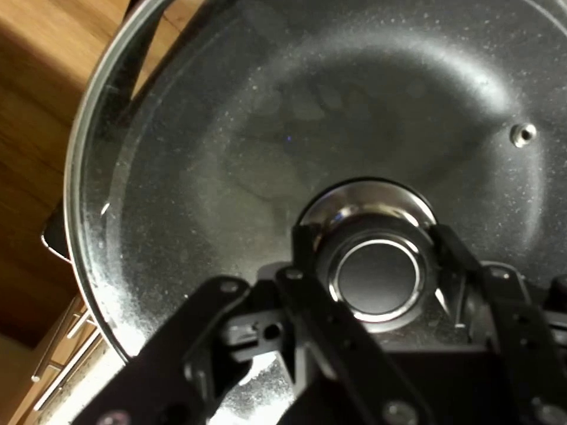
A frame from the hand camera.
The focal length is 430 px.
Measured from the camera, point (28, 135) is 1.074 meters away.
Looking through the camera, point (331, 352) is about 0.086 meters away.
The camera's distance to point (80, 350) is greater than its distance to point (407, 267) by 0.276 meters.
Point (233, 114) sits 0.222 meters from the camera.
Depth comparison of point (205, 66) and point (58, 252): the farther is point (58, 252).
